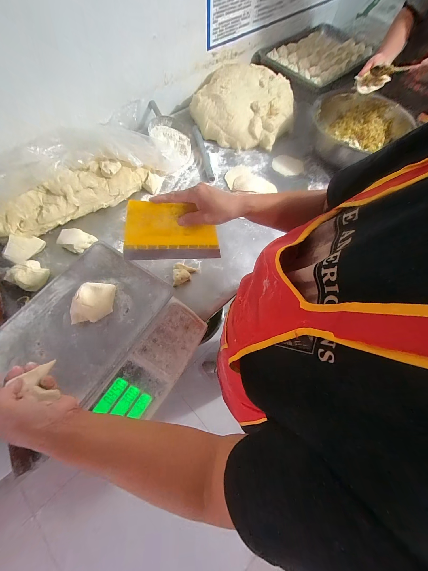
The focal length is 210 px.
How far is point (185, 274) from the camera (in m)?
0.579
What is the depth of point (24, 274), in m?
0.531
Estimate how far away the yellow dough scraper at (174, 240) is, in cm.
40.9
